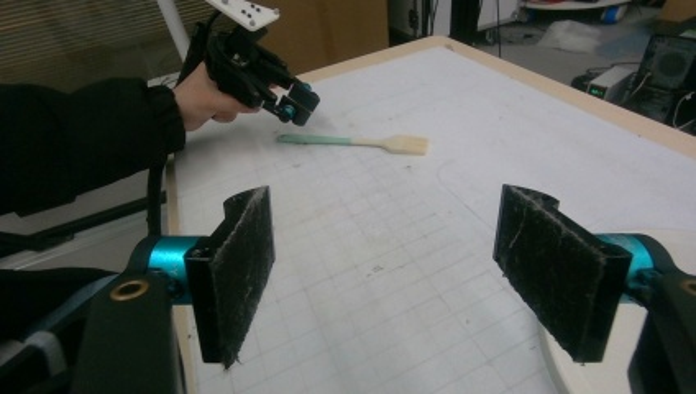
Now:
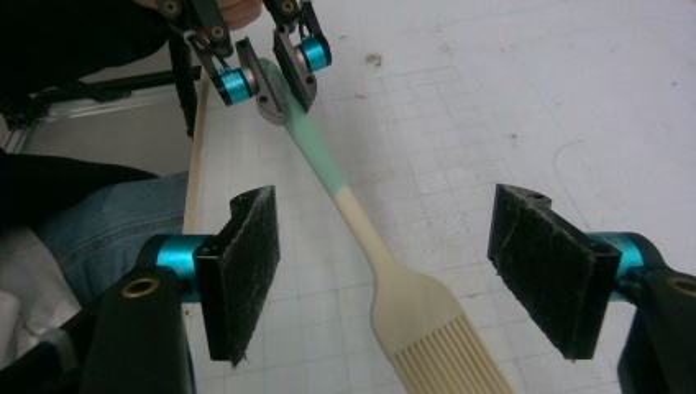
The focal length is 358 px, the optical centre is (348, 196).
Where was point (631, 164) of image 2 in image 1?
[485, 167]
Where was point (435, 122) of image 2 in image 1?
[354, 170]
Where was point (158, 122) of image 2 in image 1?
[107, 256]
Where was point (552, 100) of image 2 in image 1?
[429, 141]
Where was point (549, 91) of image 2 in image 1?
[425, 136]
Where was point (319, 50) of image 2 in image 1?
moved
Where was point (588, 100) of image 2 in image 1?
[451, 137]
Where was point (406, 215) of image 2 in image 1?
[345, 230]
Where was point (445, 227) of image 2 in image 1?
[374, 230]
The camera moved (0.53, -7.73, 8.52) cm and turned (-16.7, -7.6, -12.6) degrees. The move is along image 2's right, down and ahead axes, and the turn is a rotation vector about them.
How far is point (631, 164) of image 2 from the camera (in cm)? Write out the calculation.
In image 1: (485, 167)
Lens distortion: small
Corrected for the turn = (485, 167) rotated by (16.7, 7.6, 12.6) degrees = (569, 93)
Disparity in y = 93 − 164 = -71 px
Pixels from centre = 93 − 196 = -103 px
Depth = (focal length × move down − pixels from centre × move ahead) ÷ disparity = (358 × (-7.73) − (-103) × 8.52) ÷ (-71) = (-2767.34 − (-877.56)) ÷ (-71) = -1889.78 ÷ (-71) = 26.6 cm
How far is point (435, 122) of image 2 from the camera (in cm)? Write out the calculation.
In image 1: (354, 170)
Lens distortion: small
Corrected for the turn = (354, 170) rotated by (16.7, 7.6, 12.6) degrees = (422, 67)
Disparity in y = 67 − 122 = -55 px
Pixels from centre = 67 − 196 = -129 px
Depth = (focal length × move down − pixels from centre × move ahead) ÷ disparity = (358 × (-7.73) − (-129) × 8.52) ÷ (-55) = (-2767.34 − (-1099.08)) ÷ (-55) = -1668.26 ÷ (-55) = 30.3 cm
